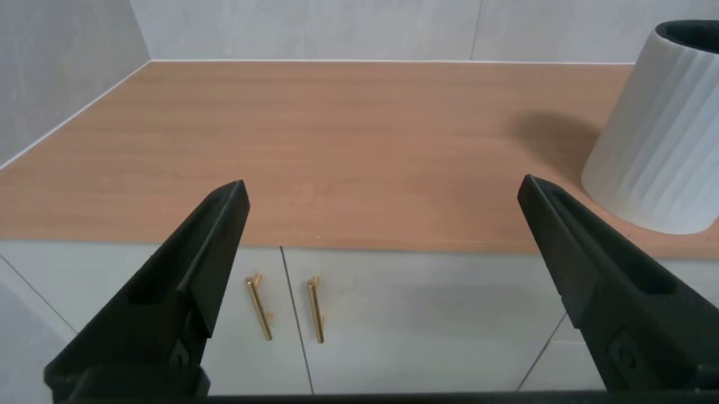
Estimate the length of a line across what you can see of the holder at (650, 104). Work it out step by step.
Actual size ≈ 22.7 cm
Edge pixels: (650, 35), (650, 229)
Size in the image = 229 − 35 = 194 px
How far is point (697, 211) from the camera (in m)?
0.426
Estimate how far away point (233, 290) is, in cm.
54.1
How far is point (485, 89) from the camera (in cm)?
80.7
